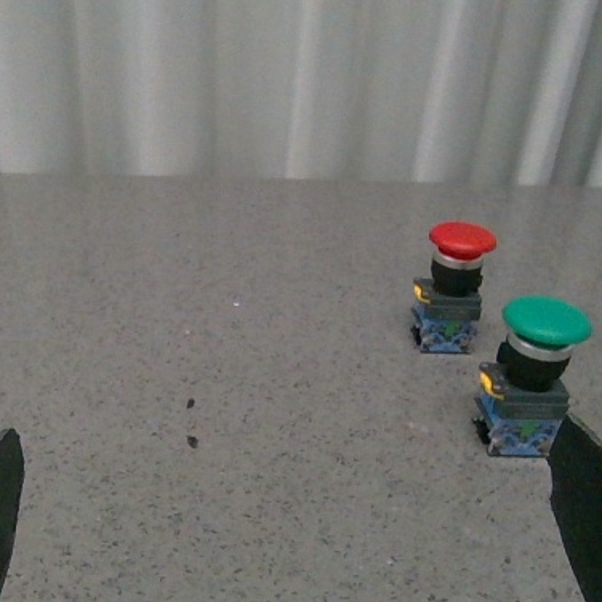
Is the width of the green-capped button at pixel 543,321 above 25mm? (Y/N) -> Y
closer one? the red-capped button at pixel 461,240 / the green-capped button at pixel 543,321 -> green-capped button
